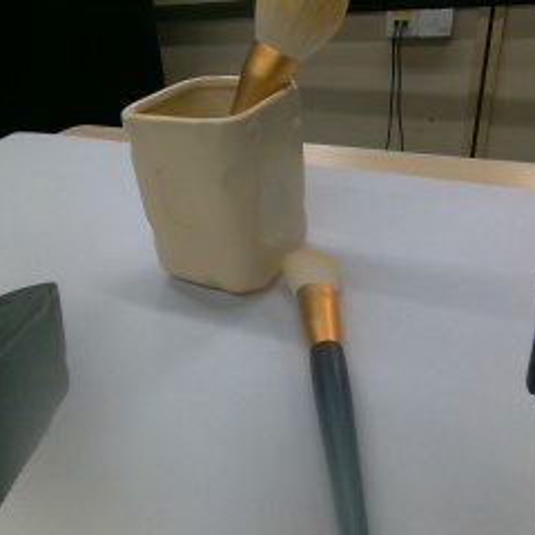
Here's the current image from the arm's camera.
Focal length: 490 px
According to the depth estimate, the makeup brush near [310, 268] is 28 cm from the camera.
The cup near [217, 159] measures 9 cm across.
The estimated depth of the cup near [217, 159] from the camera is 24 cm.
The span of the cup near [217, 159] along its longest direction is 14 cm.
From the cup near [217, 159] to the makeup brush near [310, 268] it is 8 cm.
